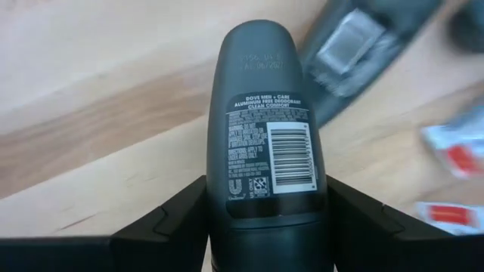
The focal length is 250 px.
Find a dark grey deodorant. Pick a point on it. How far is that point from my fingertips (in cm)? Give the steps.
Where the fingertips would meet: at (266, 181), depth ≈ 11.0 cm
Dark grey deodorant: at (266, 113), depth ≈ 8.0 cm
Ahead = object depth - fingertip depth = 8.0 - 11.0 = -3.0 cm
Right of the fingertips ≈ -0.3 cm
Down from the fingertips ≈ -2.7 cm
Distance = √(ahead² + right² + down²) = √((-3.0)² + (-0.3)² + (-2.7)²) = 4.0 cm
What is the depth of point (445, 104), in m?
0.148
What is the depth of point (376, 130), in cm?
14.7
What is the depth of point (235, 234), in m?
0.074
